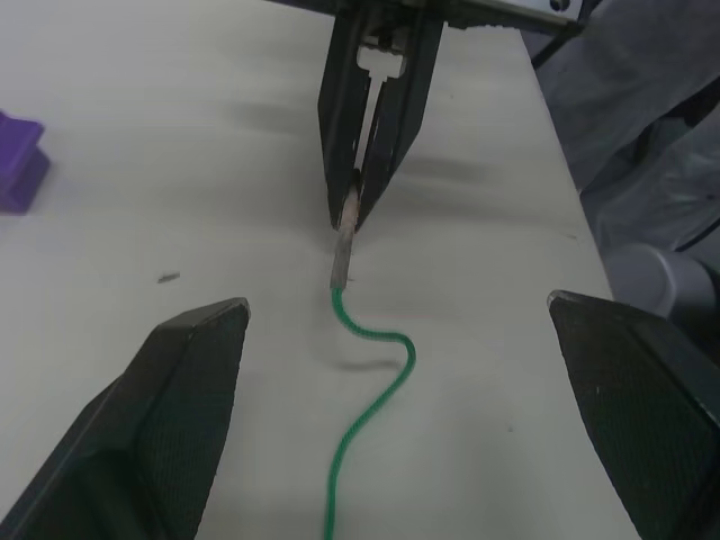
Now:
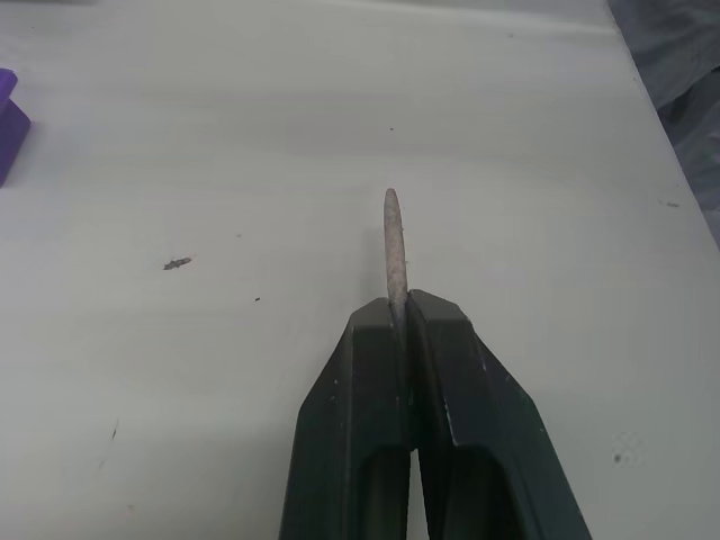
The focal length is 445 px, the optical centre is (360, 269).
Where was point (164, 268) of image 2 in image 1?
[158, 281]
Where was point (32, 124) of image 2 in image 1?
[51, 163]
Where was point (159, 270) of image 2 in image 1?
[154, 283]
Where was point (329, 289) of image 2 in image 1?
[289, 300]
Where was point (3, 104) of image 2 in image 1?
[32, 149]
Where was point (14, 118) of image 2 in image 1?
[37, 159]
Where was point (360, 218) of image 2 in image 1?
[318, 245]
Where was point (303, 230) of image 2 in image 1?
[271, 253]
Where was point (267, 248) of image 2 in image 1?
[242, 266]
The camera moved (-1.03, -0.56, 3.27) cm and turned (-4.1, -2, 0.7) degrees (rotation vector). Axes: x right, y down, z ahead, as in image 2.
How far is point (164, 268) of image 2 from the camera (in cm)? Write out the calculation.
Same point in image 1: (158, 281)
Lens distortion: small
Corrected for the turn = (158, 281) rotated by (4.1, 2, -0.7) degrees = (176, 252)
Disparity in y = 252 - 268 = -16 px
Pixels from centre = 252 - 269 = -17 px
Depth = (focal length * move down - pixels from centre * move ahead) / disparity = (445 * (-0.56) - (-17) * 3.27) / (-16) = (-249.2 - (-55.59)) / (-16) = -193.61 / (-16) = 12.1 cm
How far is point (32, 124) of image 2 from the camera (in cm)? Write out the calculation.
Same point in image 1: (51, 163)
Lens distortion: small
Corrected for the turn = (51, 163) rotated by (4.1, 2, -0.7) degrees = (66, 135)
Disparity in x = 66 - 32 = 34 px
Pixels from centre = 66 - 360 = -294 px
Depth = (focal length * move right - pixels from centre * move ahead) / disparity = (445 * (-1.03) - (-294) * 3.27) / 34 = (-458.35 - (-961.38)) / 34 = 503.03 / 34 = 14.8 cm
